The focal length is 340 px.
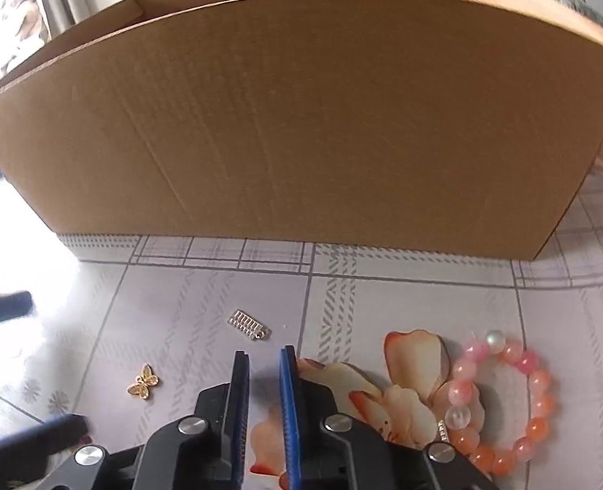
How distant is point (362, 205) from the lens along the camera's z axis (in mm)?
127

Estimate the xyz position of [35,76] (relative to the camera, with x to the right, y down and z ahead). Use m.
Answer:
(-0.096, -0.068, 0.086)

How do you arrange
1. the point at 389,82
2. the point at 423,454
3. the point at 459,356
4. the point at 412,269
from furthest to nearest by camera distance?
the point at 412,269 > the point at 459,356 > the point at 389,82 > the point at 423,454

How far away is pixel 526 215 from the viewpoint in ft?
0.371

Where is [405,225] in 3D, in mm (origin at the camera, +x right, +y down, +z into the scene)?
(42, -8, 131)

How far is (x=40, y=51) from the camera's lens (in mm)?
147

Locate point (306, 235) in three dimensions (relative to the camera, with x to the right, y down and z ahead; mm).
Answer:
(2, -4, 144)

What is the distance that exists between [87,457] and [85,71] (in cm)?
11.7

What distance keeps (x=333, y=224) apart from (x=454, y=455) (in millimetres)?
97

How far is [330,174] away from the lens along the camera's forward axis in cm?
11.9

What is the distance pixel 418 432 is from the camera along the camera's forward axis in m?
0.091

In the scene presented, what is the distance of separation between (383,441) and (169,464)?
1.88 inches

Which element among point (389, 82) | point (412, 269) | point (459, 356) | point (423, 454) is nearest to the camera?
point (423, 454)

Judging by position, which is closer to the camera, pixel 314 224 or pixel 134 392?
pixel 134 392

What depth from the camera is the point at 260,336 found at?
0.397 ft

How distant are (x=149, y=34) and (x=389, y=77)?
6.9 cm

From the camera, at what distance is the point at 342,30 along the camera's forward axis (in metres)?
0.074

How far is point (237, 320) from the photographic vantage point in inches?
4.95

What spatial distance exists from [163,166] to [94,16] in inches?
7.88

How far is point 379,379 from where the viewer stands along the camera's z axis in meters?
0.106

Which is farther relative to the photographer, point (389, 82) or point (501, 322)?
point (501, 322)

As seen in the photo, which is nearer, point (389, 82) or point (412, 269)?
point (389, 82)

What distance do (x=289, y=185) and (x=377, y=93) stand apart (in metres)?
0.050
